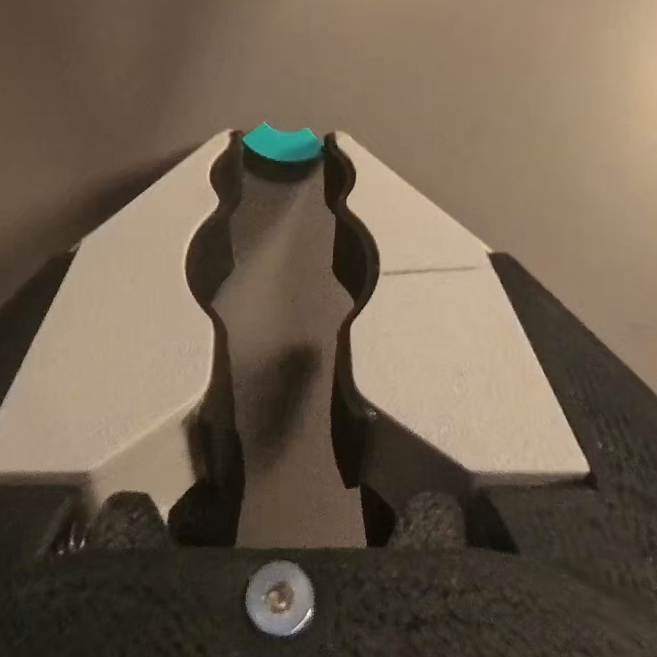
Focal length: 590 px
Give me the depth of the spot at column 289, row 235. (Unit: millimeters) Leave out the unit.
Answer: 153
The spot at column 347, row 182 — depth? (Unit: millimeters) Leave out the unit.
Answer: 114
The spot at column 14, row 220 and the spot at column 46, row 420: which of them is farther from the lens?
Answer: spot at column 14, row 220
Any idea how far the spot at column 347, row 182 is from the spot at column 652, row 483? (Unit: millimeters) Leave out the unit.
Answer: 69
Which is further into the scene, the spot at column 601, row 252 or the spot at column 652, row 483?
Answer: spot at column 601, row 252
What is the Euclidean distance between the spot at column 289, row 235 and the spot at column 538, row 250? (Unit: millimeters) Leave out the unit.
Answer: 66
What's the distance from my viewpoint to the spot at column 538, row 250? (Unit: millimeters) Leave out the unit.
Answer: 159
